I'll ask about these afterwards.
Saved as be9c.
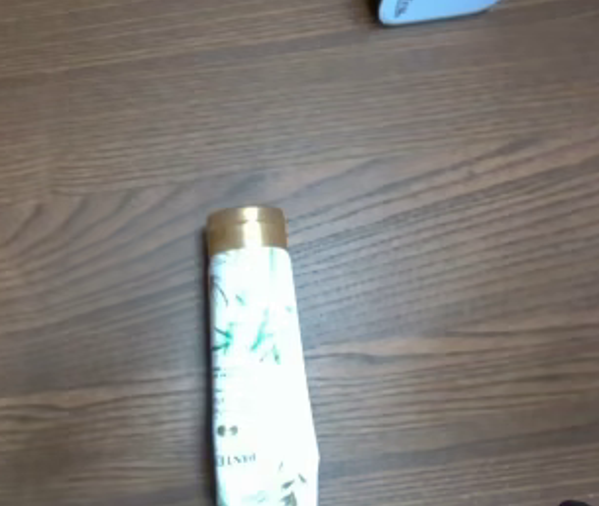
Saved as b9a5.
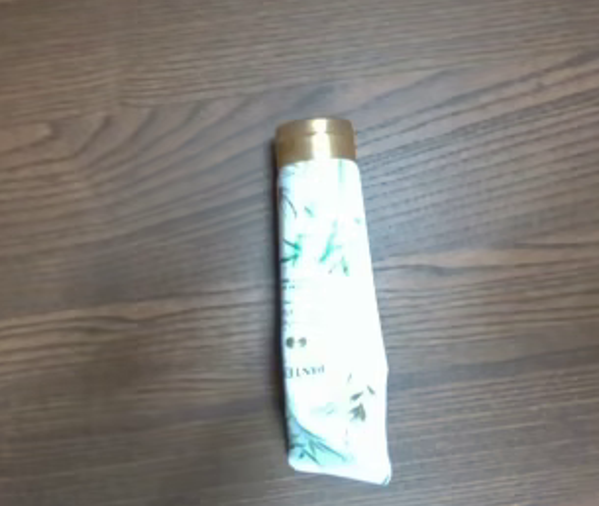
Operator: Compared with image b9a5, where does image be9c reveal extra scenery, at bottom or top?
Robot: Top
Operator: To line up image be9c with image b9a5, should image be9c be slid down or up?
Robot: Up
